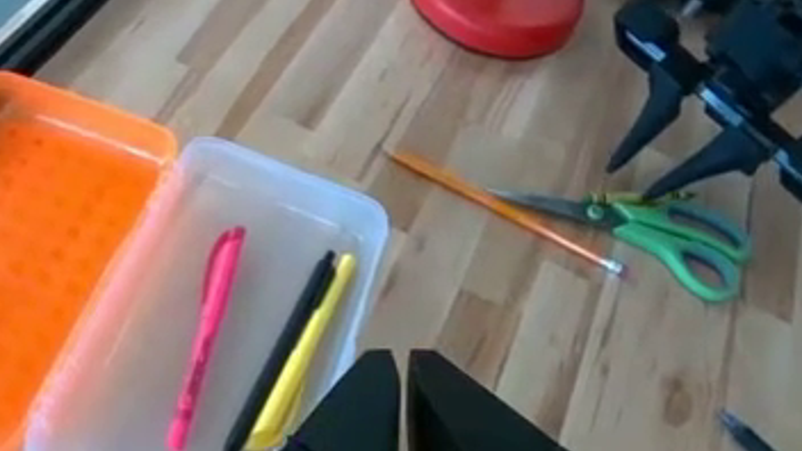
* **tool tip to the black pen at [743, 436]:** 433 mm
